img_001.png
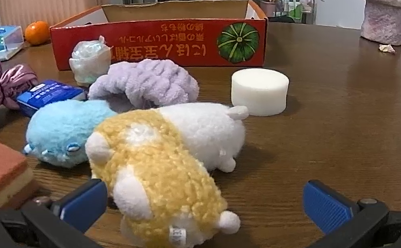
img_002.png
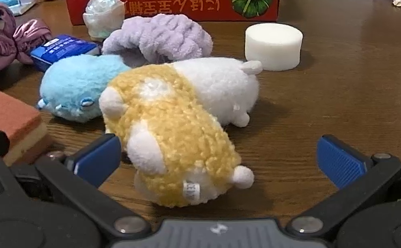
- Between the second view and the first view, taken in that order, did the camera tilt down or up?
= up
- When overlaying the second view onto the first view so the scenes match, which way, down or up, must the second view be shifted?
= down
